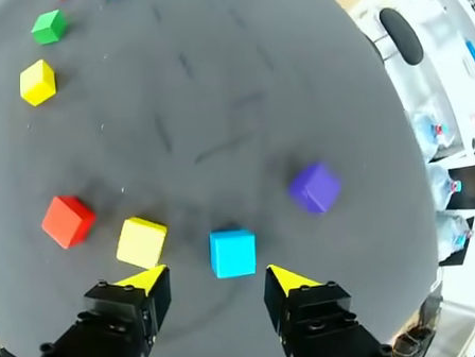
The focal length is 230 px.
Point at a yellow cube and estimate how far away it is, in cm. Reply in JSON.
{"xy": [141, 238], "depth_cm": 14.4}
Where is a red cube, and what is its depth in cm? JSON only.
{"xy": [68, 221], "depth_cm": 13.5}
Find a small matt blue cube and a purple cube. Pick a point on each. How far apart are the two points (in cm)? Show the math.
Small matt blue cube: at (233, 248), depth ≈ 15.6 cm
Purple cube: at (316, 187), depth ≈ 17.3 cm
Difference across the image ≈ 8.1 cm
Depth difference = 17.3 − 15.6 = 1.7 cm
Straight-line distance = √(difference across the image² + depth difference²) = √(8.1² + 1.7²) = 8.3 cm
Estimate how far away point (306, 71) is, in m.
0.213
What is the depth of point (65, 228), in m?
0.134
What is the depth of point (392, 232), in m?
0.225
